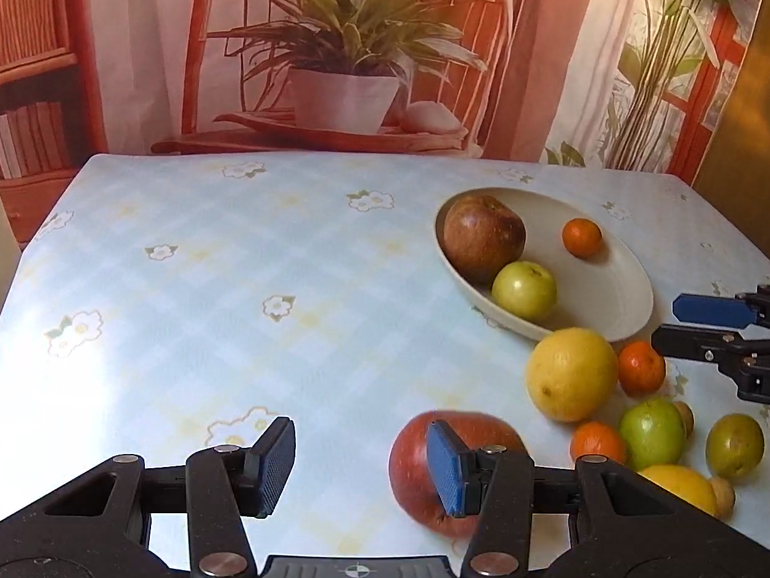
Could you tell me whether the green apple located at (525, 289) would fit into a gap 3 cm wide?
No.
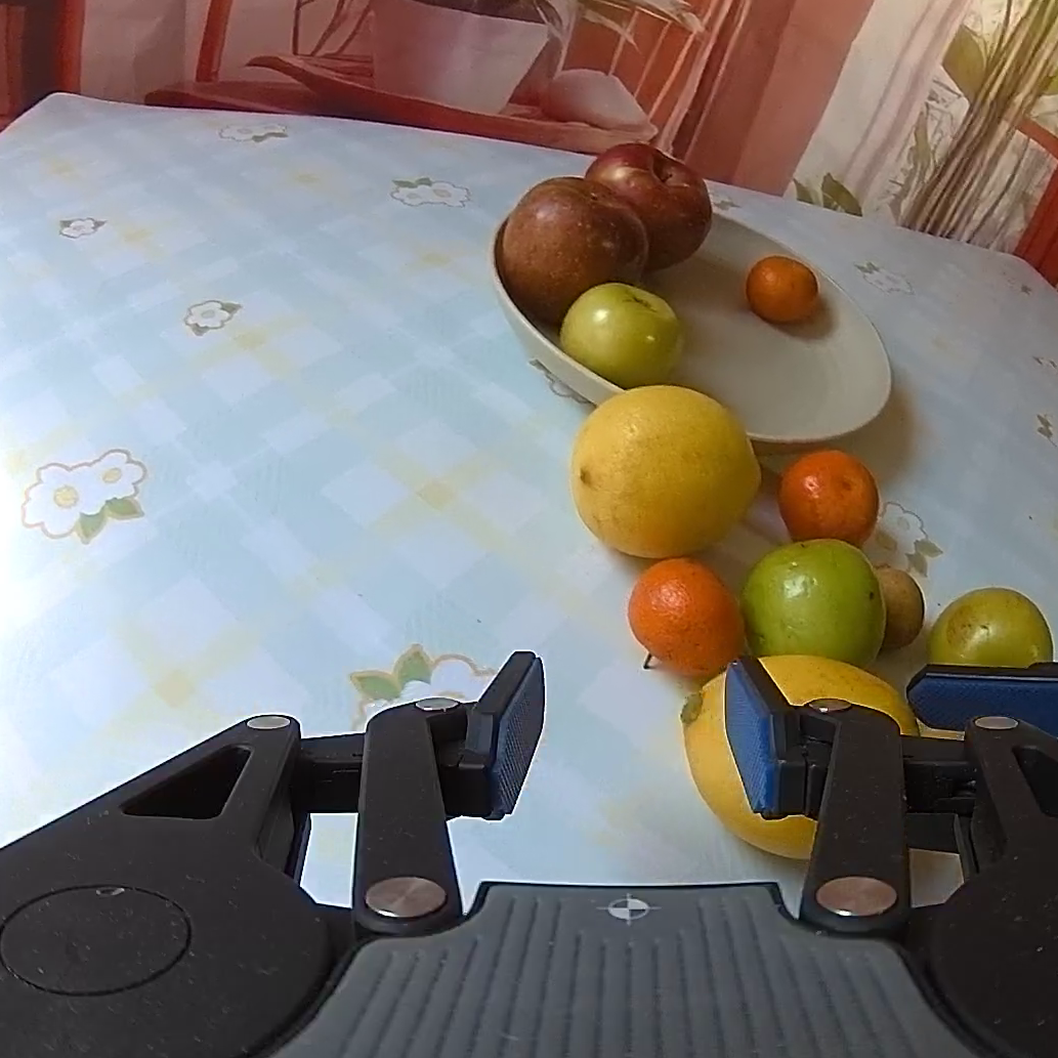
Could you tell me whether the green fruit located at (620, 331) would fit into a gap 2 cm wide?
No.
